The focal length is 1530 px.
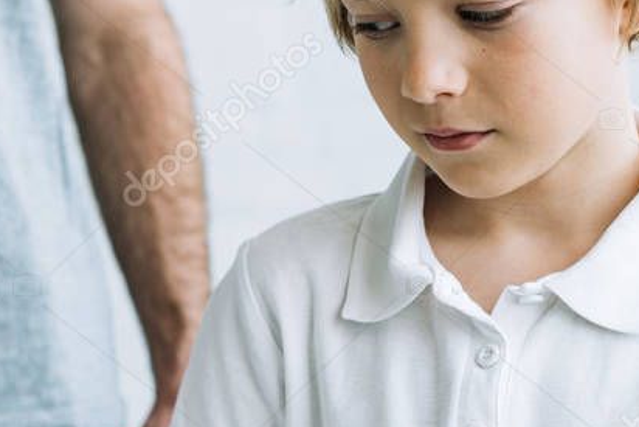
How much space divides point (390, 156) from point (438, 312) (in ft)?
4.28

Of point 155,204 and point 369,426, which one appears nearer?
point 369,426

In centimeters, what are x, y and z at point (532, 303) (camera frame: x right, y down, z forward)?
(11, 5, 82)

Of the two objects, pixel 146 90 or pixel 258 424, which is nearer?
pixel 258 424

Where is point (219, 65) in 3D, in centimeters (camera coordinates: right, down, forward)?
(-14, -20, 211)

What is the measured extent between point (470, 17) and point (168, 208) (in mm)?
512

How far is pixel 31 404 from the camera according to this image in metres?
1.09

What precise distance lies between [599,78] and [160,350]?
53 cm

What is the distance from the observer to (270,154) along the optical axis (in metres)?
2.13

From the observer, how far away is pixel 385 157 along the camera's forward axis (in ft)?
6.98

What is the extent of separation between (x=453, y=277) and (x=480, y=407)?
77 mm

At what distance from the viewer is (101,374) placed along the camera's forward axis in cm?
114

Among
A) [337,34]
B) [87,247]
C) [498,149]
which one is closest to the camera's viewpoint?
[498,149]

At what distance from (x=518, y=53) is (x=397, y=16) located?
6cm

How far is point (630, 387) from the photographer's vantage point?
806mm

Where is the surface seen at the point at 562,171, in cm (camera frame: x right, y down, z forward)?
(13, -2, 85)

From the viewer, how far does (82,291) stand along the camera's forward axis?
3.78ft

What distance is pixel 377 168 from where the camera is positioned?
2.13 metres

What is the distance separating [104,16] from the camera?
4.05ft

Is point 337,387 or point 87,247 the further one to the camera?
point 87,247

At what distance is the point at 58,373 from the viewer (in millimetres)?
1103

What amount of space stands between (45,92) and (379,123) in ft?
3.32

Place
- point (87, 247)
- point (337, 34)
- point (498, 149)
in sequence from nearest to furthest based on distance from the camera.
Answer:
1. point (498, 149)
2. point (337, 34)
3. point (87, 247)
